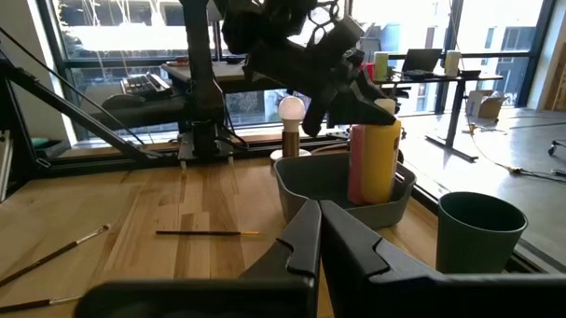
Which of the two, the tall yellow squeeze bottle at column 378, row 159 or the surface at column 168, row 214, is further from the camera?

The surface at column 168, row 214.

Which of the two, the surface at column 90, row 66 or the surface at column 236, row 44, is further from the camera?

The surface at column 90, row 66.

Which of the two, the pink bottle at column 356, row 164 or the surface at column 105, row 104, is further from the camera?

The surface at column 105, row 104.

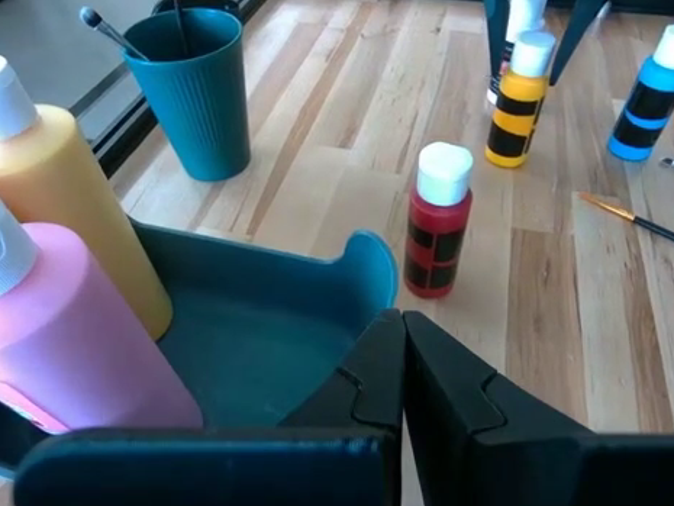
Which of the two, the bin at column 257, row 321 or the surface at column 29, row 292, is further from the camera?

The bin at column 257, row 321.

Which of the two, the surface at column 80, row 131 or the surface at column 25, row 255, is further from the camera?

The surface at column 80, row 131.

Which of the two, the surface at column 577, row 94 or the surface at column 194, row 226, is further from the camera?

The surface at column 577, row 94.

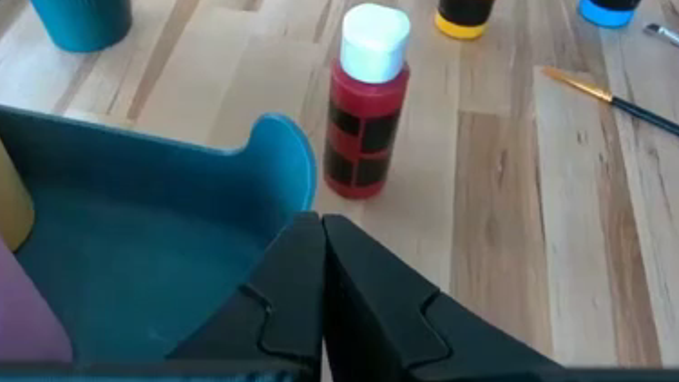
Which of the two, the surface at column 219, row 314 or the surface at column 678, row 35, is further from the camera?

The surface at column 678, row 35.

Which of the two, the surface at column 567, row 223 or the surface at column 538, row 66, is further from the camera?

The surface at column 538, row 66.

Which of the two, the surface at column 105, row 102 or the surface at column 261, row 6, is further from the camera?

The surface at column 261, row 6.

